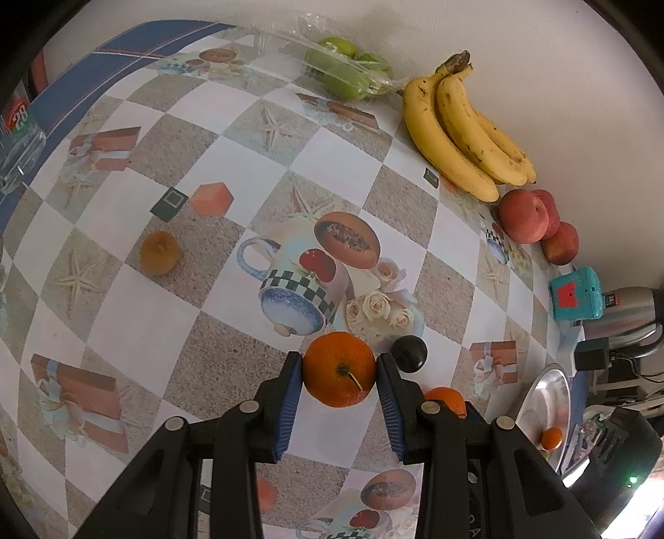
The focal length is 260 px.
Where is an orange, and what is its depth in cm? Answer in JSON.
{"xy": [337, 363], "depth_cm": 10.7}
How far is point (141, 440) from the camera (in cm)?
10.4
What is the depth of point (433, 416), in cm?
6.9
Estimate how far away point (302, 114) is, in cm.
19.6
